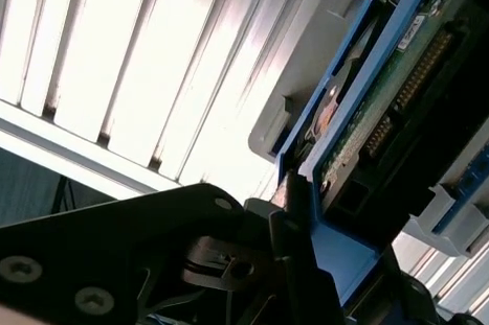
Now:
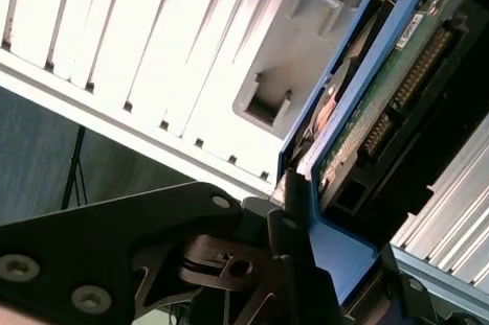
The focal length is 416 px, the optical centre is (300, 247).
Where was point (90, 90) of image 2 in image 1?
[50, 118]
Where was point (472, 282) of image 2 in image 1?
out of view
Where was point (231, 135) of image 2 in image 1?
[247, 178]
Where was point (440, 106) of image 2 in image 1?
moved
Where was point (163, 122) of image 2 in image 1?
[153, 160]
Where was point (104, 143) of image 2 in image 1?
hidden
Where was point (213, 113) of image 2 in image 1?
[221, 149]
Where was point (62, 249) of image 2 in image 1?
on the gripper
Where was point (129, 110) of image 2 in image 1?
[105, 145]
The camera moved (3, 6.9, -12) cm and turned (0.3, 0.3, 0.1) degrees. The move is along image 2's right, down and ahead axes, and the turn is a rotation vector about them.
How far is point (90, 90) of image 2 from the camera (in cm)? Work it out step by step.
Match in image 1: (50, 118)
Lens distortion: small
Corrected for the turn = (50, 118) rotated by (-0.3, -0.3, -0.1) degrees = (47, 120)
Parallax in x = 47 − 90 = -43 px
Pixels from centre = 47 − 300 = -253 px
Depth = (focal length × move right − pixels from centre × move ahead) / parallax = (416 × 3 − (-253) × (-12)) / (-43) = (1248 − 3036) / (-43) = -1788 / (-43) = 41.6 cm
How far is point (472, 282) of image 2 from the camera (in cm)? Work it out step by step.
Match in image 1: out of view, so can't triangulate
Depth by eye ≈ 56.1 cm
